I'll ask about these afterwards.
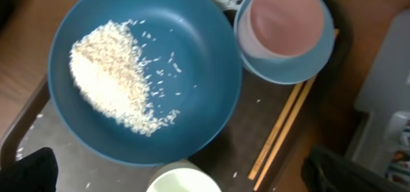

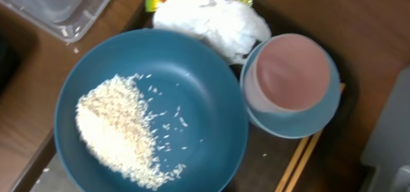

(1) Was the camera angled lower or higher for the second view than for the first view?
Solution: higher
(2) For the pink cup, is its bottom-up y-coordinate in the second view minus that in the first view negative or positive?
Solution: negative
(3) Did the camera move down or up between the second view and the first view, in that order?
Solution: down
